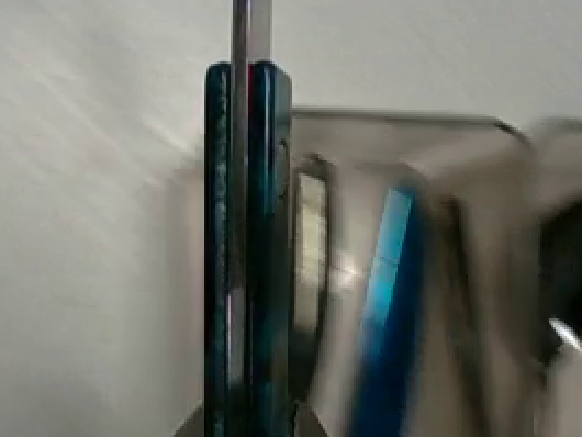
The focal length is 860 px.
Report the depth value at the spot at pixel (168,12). That's 254 millimeters.
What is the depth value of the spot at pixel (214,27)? Somewhere near 257 millimeters.
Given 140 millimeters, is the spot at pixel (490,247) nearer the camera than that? no
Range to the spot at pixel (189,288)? About 248 millimeters.
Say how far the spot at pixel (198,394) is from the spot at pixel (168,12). Estimated: 110 millimeters.
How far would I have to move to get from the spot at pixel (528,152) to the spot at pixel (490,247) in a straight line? Estimated: 33 millimeters.
